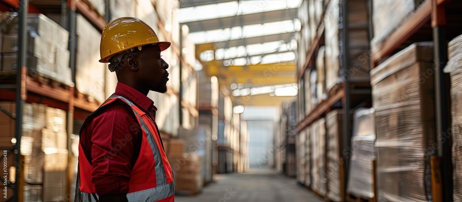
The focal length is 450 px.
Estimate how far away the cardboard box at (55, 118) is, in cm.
455.5
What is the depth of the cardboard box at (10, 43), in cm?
402.3
